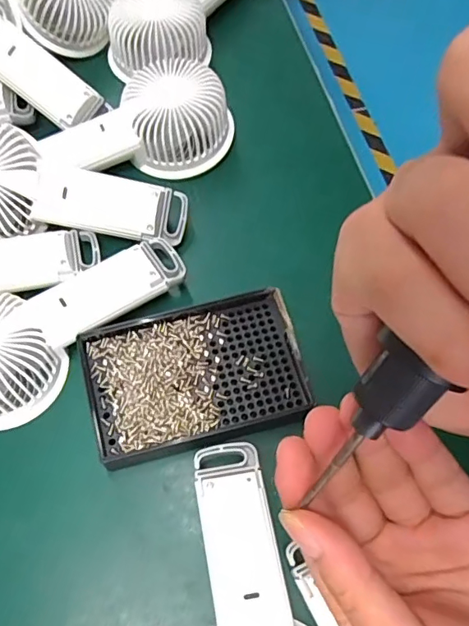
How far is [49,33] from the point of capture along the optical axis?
44.5 centimetres

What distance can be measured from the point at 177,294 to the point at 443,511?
0.234m

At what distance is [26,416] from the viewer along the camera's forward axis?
0.300 meters

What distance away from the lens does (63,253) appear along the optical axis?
34.3cm

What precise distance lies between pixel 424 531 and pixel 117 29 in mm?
437

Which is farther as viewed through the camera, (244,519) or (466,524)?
(244,519)

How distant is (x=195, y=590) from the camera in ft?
0.859

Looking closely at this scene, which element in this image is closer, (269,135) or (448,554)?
(448,554)

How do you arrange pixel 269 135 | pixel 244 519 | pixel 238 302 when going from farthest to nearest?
1. pixel 269 135
2. pixel 238 302
3. pixel 244 519

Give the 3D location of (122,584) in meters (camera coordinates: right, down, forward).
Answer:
(-0.066, 0.162, 0.262)

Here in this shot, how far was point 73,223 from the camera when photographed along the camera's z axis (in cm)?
35.7

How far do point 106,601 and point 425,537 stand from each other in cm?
18.6

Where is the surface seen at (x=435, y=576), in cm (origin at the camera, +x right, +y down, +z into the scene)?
(7.9, 10.5, 18.2)

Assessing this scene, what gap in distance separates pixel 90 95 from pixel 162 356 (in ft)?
0.757

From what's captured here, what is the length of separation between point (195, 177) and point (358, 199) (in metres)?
0.129

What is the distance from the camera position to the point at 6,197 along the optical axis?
0.340 m

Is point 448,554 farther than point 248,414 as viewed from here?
No

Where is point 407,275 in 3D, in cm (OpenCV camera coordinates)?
(4.1, -0.7, 12.2)

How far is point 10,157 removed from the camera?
0.337m

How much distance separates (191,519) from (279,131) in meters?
0.334

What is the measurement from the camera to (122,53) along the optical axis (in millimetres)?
444

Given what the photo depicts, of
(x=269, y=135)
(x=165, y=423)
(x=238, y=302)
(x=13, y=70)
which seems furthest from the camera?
(x=269, y=135)

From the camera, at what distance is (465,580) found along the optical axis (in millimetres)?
178
